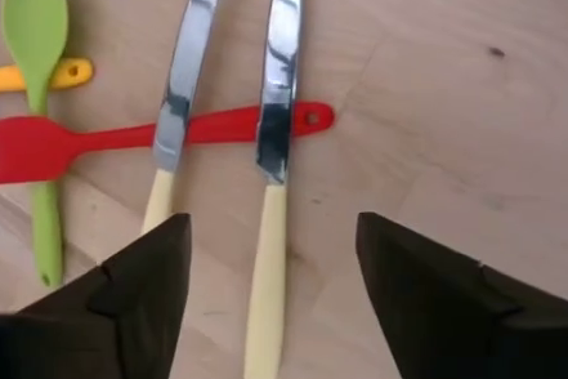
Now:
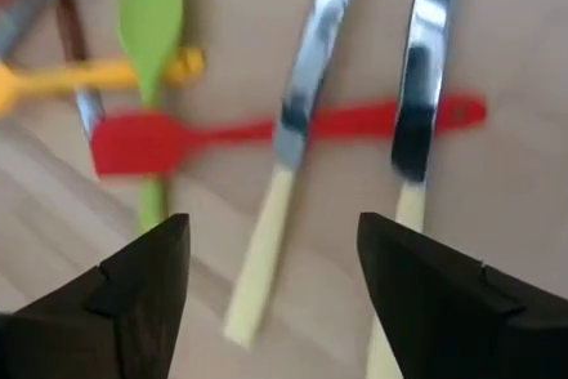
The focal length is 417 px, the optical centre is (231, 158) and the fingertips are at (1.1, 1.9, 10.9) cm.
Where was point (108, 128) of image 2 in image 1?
out of view
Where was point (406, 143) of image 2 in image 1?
[269, 147]
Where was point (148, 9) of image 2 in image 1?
[33, 15]
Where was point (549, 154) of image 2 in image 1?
[383, 153]
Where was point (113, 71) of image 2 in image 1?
[2, 76]
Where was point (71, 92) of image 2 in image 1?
out of view
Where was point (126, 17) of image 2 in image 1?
[12, 22]
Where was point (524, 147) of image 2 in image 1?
[364, 148]
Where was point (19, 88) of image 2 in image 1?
out of view
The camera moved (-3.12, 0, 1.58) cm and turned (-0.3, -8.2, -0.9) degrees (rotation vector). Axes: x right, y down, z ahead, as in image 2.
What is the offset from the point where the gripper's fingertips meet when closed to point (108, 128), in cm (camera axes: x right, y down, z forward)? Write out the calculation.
Same point in image 1: out of view, so can't triangulate
Estimated depth ≈ 25.2 cm
Right of the camera = (x - centre x) · depth / focal length = (108 - 231) · 25.2 / 417 = -7.4 cm
Down from the camera = (y - centre y) · depth / focal length = (128 - 158) · 25.2 / 417 = -1.8 cm
Offset = (right, down, depth) - fingertips = (-7.4, -1.8, 25.2) - (1.1, 1.9, 10.9) = (-8.5, -3.7, 14.3) cm
Between the fingers? no
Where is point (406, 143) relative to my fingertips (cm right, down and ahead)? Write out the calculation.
Same point in image 1: (269, 147)
Lens distortion: small
Without the rotation = (269, 147) rotated by (0.3, 8.2, 0.9) degrees = (331, 146)
Disparity in x = 331 - 406 = -75 px
Pixels from centre = 331 - 231 = 100 px
Depth = (focal length · move right - pixels from centre · move ahead) / disparity = (417 · (-3.12) - 100 · 1.58) / (-75) = (-1301.04 - 158) / (-75) = -1459.04 / (-75) = 19.5 cm
Right of the camera = (x - centre x) · depth / focal length = (406 - 231) · 19.5 / 417 = 8.2 cm
Down from the camera = (y - centre y) · depth / focal length = (143 - 158) · 19.5 / 417 = -0.7 cm
Offset = (right, down, depth) - fingertips = (8.2, -0.7, 19.5) - (1.1, 1.9, 10.9) = (7.1, -2.6, 8.6) cm
Between the fingers? no
